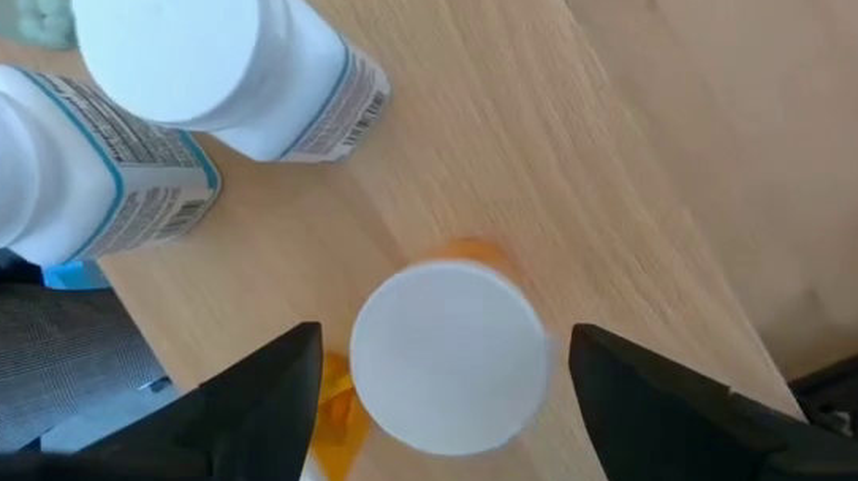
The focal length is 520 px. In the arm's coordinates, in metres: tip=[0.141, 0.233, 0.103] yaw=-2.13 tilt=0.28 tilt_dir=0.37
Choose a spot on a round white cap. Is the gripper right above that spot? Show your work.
Round white cap: pixel (450, 348)
Going straight down, the gripper lands at: (460, 338)
Gap right in the picture ≈ -0.002 m
Gap up in the picture ≈ -0.002 m
Picture right, in the arm's axes = (cos(yaw), sin(yaw)) = (cos(-2.13), sin(-2.13)) = (-0.531, -0.848)
Picture up, in the arm's axes = (-sin(yaw), cos(yaw)) = (0.848, -0.531)
Move = gap right × picture right + gap up × picture up = -0.002 × (-0.531, -0.848) + (-0.002) × (0.848, -0.531) = (-0.001, 0.003) m
New position = tip + move = (0.141, 0.233) + (-0.001, 0.003) = (0.140, 0.236) m
Length of the move = √((-0.001)² + 0.003²) = 0.003 m
Lined up (within 0.02 m)? 0.003 < 0.02, so yes
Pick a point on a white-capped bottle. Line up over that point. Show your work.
White-capped bottle: pixel (43, 176)
Going straight down, the gripper lands at: (460, 338)
Gap right in the picture ≈ -0.098 m
Gap up in the picture ≈ 0.033 m
Picture right, in the arm's axes = (cos(yaw), sin(yaw)) = (cos(-2.13), sin(-2.13)) = (-0.531, -0.848)
Picture up, in the arm's axes = (-sin(yaw), cos(yaw)) = (0.848, -0.531)
Move = gap right × picture right + gap up × picture up = -0.098 × (-0.531, -0.848) + 0.033 × (0.848, -0.531) = (0.080, 0.066) m
New position = tip + move = (0.141, 0.233) + (0.080, 0.066) = (0.221, 0.299) m
Length of the move = √(0.080² + 0.066²) = 0.104 m
Lined up already (within 0.02 m)? 0.104 ≥ 0.02, so no
